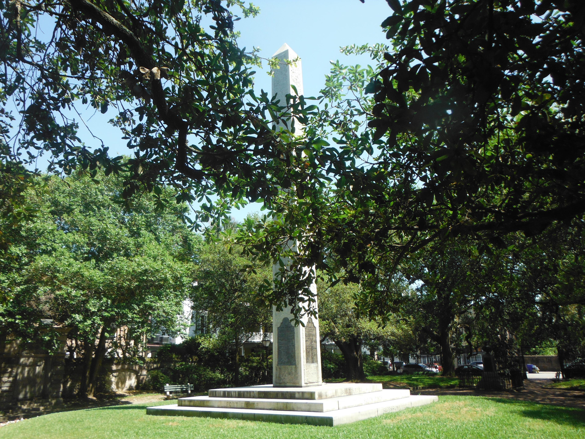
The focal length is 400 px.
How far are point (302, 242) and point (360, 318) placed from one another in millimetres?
16228

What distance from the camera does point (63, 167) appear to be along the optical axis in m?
5.89

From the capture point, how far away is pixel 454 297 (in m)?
7.07

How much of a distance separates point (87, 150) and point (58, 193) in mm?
19050

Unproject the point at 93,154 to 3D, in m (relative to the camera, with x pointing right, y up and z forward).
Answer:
(-2.80, 0.91, 5.62)

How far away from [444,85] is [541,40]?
2.59ft

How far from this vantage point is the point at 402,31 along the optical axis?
104 inches

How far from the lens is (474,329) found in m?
20.8

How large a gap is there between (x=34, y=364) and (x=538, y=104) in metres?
21.0

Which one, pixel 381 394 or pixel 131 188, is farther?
pixel 381 394

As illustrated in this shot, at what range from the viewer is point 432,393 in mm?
17406

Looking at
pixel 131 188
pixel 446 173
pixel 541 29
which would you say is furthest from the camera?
pixel 131 188

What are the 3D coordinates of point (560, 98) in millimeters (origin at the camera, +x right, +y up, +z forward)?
(2194, 991, 3277)

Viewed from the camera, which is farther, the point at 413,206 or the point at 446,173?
the point at 413,206

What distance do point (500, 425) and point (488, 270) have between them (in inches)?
149

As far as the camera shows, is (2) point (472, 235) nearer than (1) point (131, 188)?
Yes

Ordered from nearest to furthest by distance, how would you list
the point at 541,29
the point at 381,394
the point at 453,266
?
the point at 541,29, the point at 381,394, the point at 453,266

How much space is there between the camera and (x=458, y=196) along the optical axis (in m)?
3.26

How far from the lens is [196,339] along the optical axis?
24.2m

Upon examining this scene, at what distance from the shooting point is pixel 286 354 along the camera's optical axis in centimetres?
1241

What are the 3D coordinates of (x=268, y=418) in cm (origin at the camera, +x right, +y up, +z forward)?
(-59, -482, 969)

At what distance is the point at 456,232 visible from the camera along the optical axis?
11.9ft

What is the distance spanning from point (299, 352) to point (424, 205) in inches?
354
